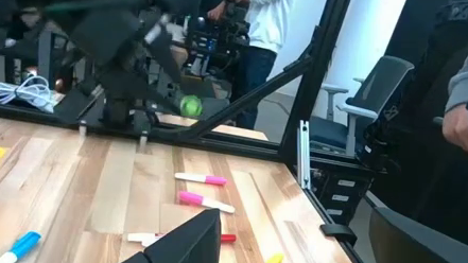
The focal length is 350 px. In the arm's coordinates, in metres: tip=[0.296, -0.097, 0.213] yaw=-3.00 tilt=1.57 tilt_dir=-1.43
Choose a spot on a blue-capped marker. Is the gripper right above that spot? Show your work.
Blue-capped marker: pixel (26, 243)
Where the gripper would land: below the image
Error right in the image ≈ -0.215 m
Error up in the image ≈ 0.200 m
Image right, in the arm's axes = (cos(yaw), sin(yaw)) = (cos(-3.00), sin(-3.00)) = (-0.990, -0.141)
Image up, in the arm's axes = (-sin(yaw), cos(yaw)) = (0.141, -0.990)
Move = error right × image right + error up × image up = -0.215 × (-0.990, -0.141) + 0.200 × (0.141, -0.990) = (0.241, -0.168) m
Target = tip + move = (0.296, -0.097) + (0.241, -0.168) = (0.537, -0.265) m
Length of the move = √(0.241² + (-0.168)²) = 0.294 m
Lined up (within 0.02 m)? 0.294 ≥ 0.02, so no
